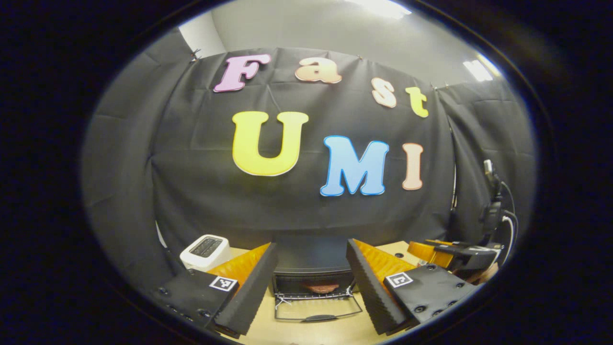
Along the camera's viewing axis, the point at column 296, row 286 is 40 centimeters out.
The actual distance between the point at column 363, row 160 and the point at column 386, row 181 is close to 19 centimeters.
A straight line from the point at column 323, row 163 to the point at column 214, row 74 would be 92 centimeters long.
The camera's distance to the point at column 187, row 193 comes out to 61 centimeters.
By my estimate, the point at column 214, row 74 is 61 centimeters from the camera.
By my estimate, the point at column 323, row 163 is 70 centimeters from the camera.
Between the point at column 187, row 193 and the point at column 189, row 179, the distance is 8 centimeters.
The z-distance from the camera to the point at column 363, row 160 is 72 centimeters.
